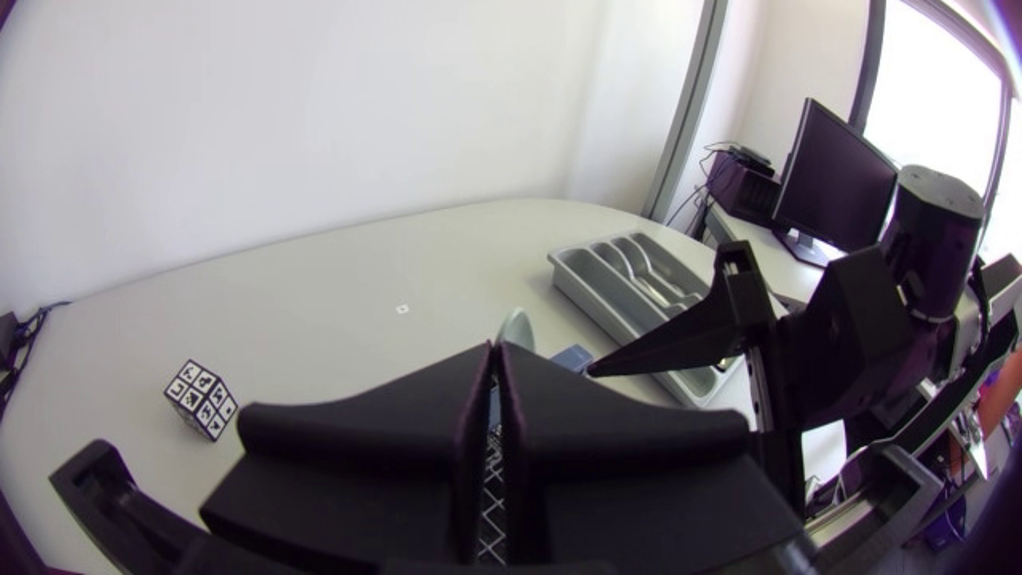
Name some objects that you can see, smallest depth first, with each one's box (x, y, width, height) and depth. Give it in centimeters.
- blue object: [551, 345, 43, 29]; 22.7 cm
- gray cutlery tray: [548, 232, 188, 175]; 58.2 cm

